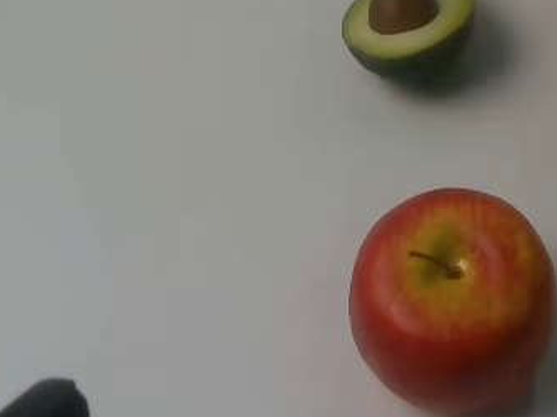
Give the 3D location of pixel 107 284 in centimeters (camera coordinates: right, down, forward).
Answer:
(-7.2, 3.2, 44.5)

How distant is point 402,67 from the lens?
47.0cm

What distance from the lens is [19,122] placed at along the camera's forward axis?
50.2cm

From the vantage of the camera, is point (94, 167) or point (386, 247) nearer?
point (386, 247)

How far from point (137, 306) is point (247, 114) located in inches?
4.45

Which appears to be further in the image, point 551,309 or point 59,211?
point 59,211

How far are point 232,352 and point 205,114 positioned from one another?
0.131 meters

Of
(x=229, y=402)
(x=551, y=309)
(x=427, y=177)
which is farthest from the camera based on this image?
(x=427, y=177)

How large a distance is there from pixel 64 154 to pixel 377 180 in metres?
0.148

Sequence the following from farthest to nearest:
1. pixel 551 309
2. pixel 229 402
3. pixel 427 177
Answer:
pixel 427 177 > pixel 229 402 > pixel 551 309

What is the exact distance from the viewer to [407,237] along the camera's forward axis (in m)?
0.365

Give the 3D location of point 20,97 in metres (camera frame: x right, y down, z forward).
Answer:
(-0.125, -0.055, 0.512)

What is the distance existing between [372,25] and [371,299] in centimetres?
16.4

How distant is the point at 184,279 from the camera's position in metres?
0.443

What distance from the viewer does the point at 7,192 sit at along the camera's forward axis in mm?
478

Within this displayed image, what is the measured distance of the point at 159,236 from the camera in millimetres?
457

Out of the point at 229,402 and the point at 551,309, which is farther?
the point at 229,402

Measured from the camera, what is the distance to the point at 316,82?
0.504 metres

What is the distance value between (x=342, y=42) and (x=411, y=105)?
56 millimetres

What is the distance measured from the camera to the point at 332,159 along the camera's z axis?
0.475 metres

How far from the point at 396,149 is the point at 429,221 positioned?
11.3 centimetres

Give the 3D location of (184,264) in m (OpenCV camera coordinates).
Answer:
(-0.040, 0.024, 0.447)

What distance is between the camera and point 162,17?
1.767 feet
